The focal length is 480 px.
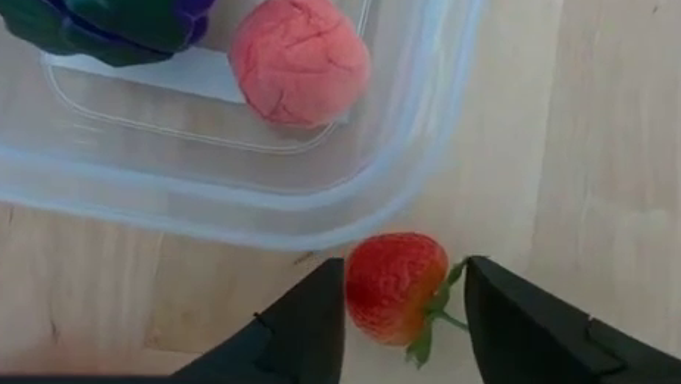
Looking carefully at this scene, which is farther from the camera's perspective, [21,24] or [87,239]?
[87,239]

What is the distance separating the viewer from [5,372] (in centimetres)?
12.3

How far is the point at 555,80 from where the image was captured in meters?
0.125

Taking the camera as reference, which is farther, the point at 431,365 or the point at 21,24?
the point at 431,365

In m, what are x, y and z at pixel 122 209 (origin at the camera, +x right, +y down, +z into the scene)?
(-0.056, 0.005, 0.125)

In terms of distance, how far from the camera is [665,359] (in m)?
0.060

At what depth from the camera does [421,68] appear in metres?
0.126

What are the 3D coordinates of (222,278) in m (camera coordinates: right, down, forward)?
(-0.030, 0.022, 0.123)

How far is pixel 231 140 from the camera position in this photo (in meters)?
0.125

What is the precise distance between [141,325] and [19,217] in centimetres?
4.3

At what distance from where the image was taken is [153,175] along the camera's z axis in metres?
0.126

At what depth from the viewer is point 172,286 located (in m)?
0.123

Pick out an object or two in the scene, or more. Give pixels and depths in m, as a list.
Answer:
- pink ball [297, 58]: 0.100 m
- small strawberry [393, 289]: 0.109 m

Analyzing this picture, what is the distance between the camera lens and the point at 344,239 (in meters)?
0.123

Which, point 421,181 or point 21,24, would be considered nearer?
point 21,24

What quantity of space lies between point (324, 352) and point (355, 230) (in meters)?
0.049

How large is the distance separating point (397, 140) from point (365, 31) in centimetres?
3.1

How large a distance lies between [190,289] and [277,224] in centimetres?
2.8
